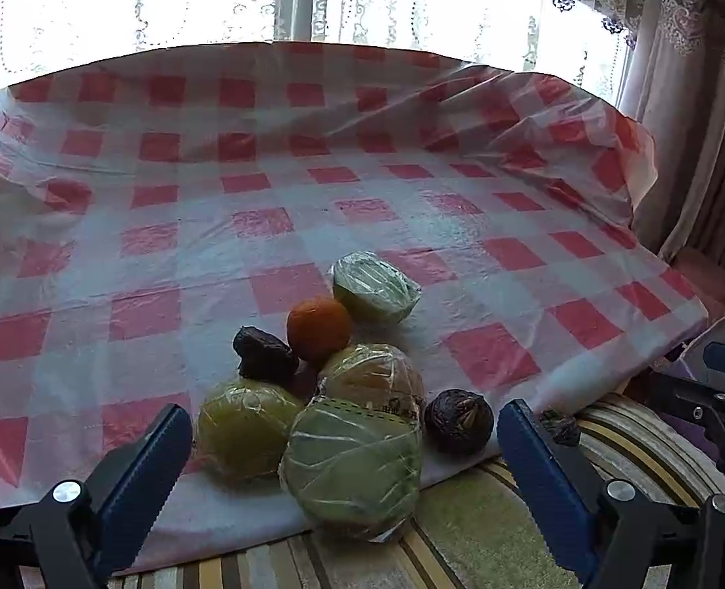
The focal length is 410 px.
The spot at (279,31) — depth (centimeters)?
67.3
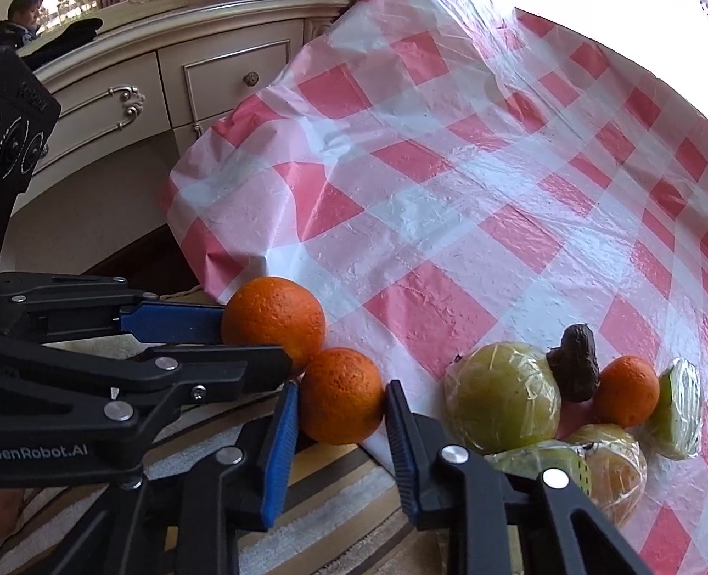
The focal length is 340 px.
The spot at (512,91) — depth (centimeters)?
35.2
